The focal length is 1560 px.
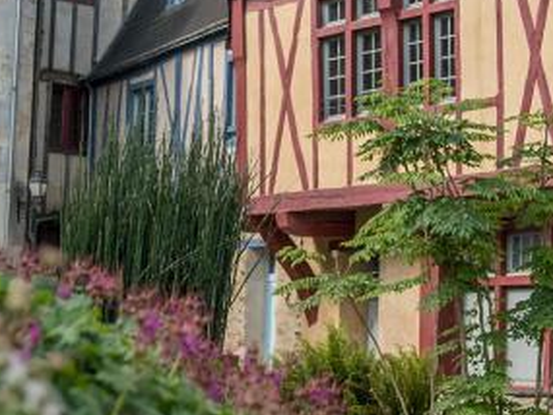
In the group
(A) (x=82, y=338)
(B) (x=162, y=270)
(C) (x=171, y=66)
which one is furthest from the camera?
(C) (x=171, y=66)

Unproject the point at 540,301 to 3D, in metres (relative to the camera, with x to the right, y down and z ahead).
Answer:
(1.77, 0.63, 10.45)

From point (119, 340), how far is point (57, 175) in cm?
1893

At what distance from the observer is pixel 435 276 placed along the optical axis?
1361cm

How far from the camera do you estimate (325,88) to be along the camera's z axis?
1539 cm

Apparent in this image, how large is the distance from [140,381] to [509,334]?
25.0 ft

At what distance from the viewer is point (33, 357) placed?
2.89 metres

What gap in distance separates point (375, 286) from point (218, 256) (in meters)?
2.61

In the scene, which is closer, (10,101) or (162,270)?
(162,270)

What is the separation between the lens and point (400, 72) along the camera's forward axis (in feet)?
47.7

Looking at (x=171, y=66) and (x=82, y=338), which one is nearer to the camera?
(x=82, y=338)

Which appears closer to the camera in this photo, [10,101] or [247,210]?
[247,210]

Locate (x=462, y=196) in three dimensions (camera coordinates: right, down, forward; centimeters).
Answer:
(129, -7, 1075)

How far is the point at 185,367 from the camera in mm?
3718

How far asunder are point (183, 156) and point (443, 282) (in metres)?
3.76

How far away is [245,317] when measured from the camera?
1774 cm

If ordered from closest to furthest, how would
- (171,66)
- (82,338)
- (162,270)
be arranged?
(82,338), (162,270), (171,66)

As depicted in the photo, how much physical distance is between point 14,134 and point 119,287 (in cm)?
1644

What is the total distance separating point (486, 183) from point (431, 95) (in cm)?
88

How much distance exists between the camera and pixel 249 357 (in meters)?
4.31

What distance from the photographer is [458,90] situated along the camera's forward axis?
1383 centimetres

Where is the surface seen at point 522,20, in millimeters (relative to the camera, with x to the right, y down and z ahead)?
(2100, -1594, 13166)

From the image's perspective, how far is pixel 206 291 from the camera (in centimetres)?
1314
